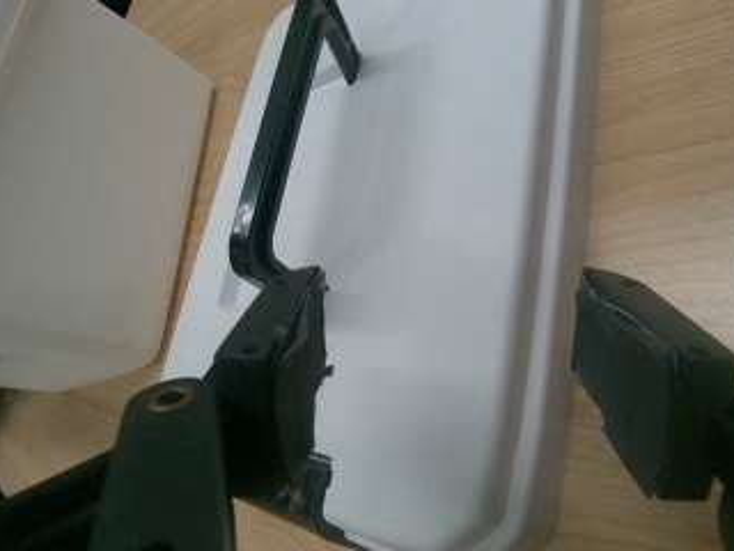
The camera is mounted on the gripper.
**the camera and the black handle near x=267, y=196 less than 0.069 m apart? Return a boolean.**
false

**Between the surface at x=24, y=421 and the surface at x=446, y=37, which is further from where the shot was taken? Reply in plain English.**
For the surface at x=446, y=37 versus the surface at x=24, y=421, the deeper object is the surface at x=24, y=421.

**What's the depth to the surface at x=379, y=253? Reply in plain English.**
The camera is separated from the surface at x=379, y=253 by 0.161 m.

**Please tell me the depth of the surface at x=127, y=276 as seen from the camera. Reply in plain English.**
The surface at x=127, y=276 sits 0.290 m from the camera.

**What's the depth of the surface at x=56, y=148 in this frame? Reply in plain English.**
Seen from the camera, the surface at x=56, y=148 lies at a depth of 0.273 m.

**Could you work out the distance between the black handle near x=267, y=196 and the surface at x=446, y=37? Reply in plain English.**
Straight-line distance, the black handle near x=267, y=196 to the surface at x=446, y=37: 0.086 m.

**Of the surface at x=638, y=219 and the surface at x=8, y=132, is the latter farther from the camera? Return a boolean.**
true

